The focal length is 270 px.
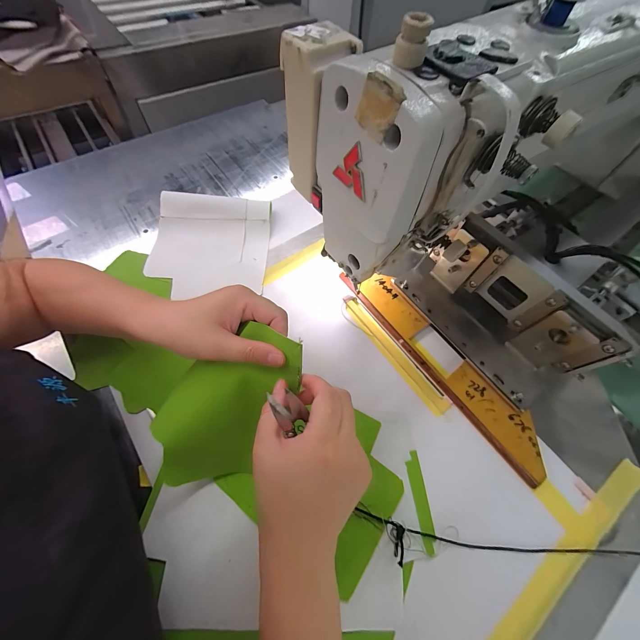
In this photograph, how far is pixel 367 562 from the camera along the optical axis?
25.5 centimetres

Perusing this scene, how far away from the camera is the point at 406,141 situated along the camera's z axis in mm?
167

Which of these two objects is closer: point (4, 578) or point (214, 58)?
point (4, 578)

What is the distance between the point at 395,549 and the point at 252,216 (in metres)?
0.46

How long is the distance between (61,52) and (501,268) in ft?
3.63

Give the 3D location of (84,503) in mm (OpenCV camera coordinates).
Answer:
(-174, 136, 204)

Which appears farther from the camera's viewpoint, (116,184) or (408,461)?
(116,184)

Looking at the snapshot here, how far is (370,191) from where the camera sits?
203 mm

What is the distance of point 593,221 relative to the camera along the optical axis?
487mm

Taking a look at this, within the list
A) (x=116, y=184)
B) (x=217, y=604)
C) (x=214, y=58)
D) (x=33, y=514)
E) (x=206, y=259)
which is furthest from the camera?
(x=214, y=58)

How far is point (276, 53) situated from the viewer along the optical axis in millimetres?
866

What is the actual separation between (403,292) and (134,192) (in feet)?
1.58

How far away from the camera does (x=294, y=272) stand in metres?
0.41

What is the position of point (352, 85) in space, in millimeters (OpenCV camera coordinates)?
(21, -150, 176)

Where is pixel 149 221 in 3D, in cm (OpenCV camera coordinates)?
(-28.0, -16.2, 45.2)

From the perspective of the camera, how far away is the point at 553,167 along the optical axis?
1.795 feet

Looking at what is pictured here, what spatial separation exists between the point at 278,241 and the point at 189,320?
9.98 inches

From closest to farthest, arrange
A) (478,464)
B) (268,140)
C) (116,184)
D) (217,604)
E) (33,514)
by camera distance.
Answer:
(33,514), (217,604), (478,464), (116,184), (268,140)

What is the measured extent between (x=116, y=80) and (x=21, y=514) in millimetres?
1025

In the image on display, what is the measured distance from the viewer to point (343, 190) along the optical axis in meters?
0.23

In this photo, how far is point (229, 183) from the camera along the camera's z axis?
498 millimetres

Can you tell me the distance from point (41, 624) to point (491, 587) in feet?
1.13

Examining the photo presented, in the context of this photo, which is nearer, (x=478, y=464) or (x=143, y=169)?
(x=478, y=464)
